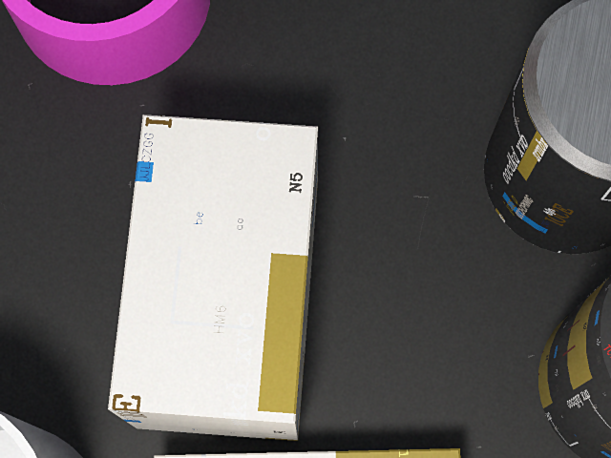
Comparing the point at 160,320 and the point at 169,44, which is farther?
the point at 169,44

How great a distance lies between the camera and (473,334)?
50.2 cm

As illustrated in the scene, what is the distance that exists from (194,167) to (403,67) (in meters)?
0.133

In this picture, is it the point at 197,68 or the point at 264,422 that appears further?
the point at 197,68

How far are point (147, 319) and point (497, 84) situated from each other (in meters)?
0.201

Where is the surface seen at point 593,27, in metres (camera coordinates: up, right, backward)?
(0.072, 0.102, -0.419)

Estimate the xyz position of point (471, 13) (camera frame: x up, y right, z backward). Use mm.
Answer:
(99, 76, -541)

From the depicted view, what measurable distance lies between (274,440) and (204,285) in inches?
3.58

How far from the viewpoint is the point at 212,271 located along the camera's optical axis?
0.436 metres

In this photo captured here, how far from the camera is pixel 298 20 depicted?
54.1cm

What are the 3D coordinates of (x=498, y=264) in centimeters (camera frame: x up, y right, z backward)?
(-1.5, 8.4, -51.0)

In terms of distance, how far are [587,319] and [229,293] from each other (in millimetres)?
128

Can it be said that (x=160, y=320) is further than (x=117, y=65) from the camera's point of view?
No

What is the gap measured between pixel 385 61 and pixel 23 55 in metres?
0.165

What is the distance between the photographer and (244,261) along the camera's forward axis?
1.434 ft

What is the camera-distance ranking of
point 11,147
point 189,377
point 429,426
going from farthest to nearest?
point 11,147 > point 429,426 > point 189,377

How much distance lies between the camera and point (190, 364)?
42.7 cm

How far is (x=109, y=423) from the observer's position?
19.43 inches

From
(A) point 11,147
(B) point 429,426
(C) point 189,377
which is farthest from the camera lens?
(A) point 11,147

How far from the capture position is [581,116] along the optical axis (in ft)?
1.347

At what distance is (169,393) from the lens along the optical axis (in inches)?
16.71

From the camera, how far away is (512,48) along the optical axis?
53.6 cm
